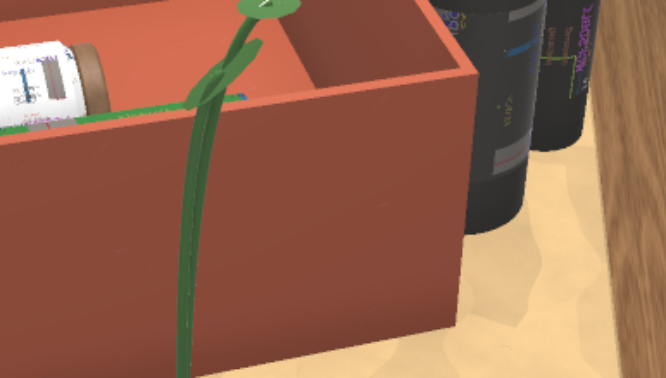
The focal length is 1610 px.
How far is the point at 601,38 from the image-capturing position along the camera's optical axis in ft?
9.528

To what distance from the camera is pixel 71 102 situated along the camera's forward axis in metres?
0.950

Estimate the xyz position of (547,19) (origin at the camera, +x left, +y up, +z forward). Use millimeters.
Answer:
(-133, 104, 994)

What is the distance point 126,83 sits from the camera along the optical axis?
110.1 centimetres

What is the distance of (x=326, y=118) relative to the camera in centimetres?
79.9

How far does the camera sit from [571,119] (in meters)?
1.045

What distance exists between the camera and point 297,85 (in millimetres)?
1104

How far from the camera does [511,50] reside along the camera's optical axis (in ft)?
2.978

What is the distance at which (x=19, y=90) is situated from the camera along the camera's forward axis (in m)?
0.945

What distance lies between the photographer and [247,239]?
829 millimetres
